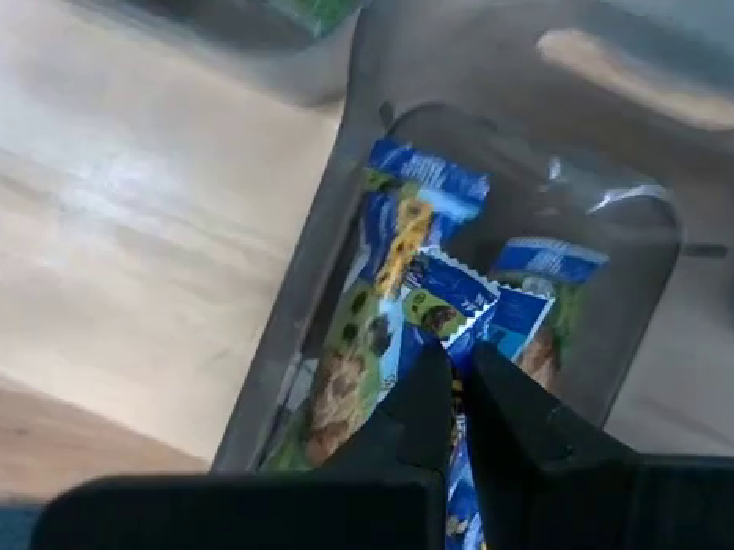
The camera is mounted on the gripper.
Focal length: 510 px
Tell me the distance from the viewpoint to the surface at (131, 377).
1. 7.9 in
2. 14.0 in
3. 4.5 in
1. 7.9 in
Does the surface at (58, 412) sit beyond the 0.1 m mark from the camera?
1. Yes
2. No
1. Yes
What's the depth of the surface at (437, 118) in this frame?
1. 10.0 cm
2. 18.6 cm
2. 18.6 cm
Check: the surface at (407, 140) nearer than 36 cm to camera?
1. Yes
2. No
1. Yes
